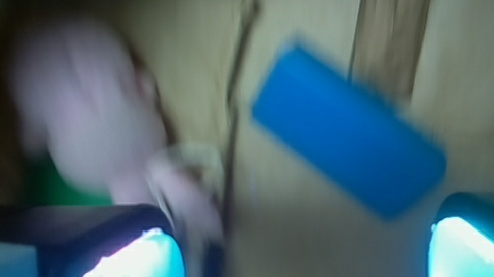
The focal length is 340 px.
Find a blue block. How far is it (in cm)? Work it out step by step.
Pixel: (331, 119)
Endpoints: (270, 72), (425, 192)
Apparent size = √((425 − 270)² + (192 − 72)²) = 196 px
Actual size ≈ 6.0 cm
Depth = focal length × actual size ÷ apparent size = 340 × 6.0 ÷ 196 = 10.4 cm
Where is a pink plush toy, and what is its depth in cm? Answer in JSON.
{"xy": [86, 105], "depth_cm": 10.6}
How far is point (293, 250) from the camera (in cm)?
12.6
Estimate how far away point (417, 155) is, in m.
0.099
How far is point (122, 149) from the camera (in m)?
0.109
